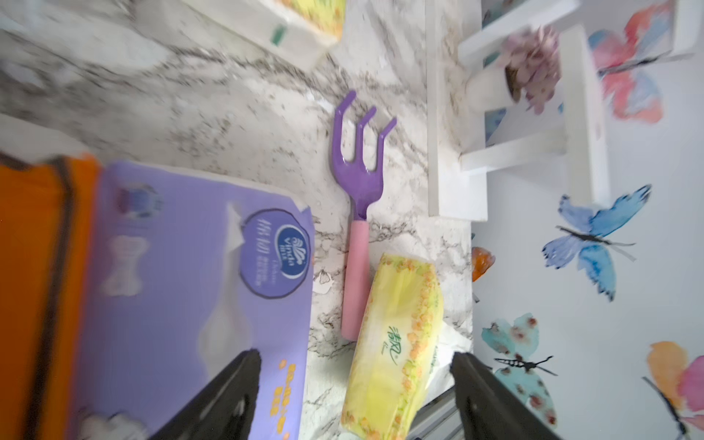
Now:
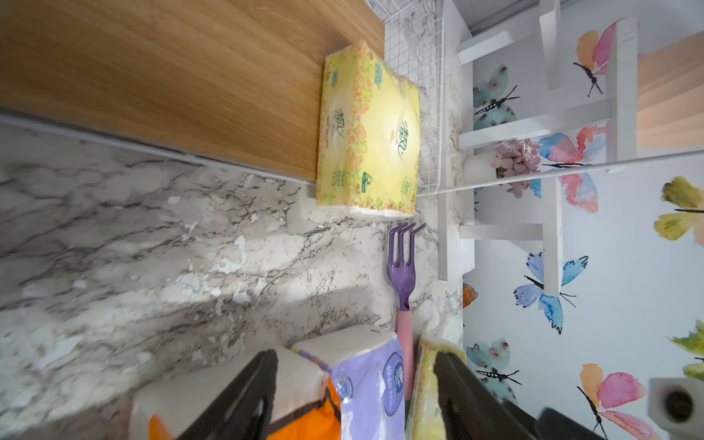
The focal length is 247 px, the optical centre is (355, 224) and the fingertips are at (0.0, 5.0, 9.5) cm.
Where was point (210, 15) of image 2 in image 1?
out of view
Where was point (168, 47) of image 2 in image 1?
out of view
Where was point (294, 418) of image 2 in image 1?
out of view
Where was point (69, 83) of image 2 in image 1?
out of view
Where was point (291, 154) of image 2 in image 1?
out of view
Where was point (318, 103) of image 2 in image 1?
out of view
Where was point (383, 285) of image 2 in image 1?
[327, 181]
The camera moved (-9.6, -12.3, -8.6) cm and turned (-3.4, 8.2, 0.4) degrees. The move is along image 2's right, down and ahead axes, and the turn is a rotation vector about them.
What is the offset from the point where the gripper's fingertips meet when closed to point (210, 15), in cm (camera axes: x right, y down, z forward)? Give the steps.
Same point in image 1: out of view, so can't triangulate
Estimated depth ≈ 15.1 cm
Right of the camera ≈ -8.9 cm
Down from the camera ≈ -12.0 cm
From the fingertips = (right, down, depth) - fingertips = (-8.9, -12.0, 15.1) - (0.0, 5.0, 9.5) = (-8.9, -17.0, 5.6) cm
Between the fingers? no
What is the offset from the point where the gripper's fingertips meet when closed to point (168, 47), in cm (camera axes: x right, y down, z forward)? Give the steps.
Same point in image 1: out of view, so can't triangulate
Estimated depth ≈ 13.5 cm
Right of the camera ≈ -10.2 cm
Down from the camera ≈ -9.1 cm
From the fingertips = (right, down, depth) - fingertips = (-10.2, -9.1, 13.5) - (0.0, 5.0, 9.5) = (-10.2, -14.1, 4.0) cm
Between the fingers? no
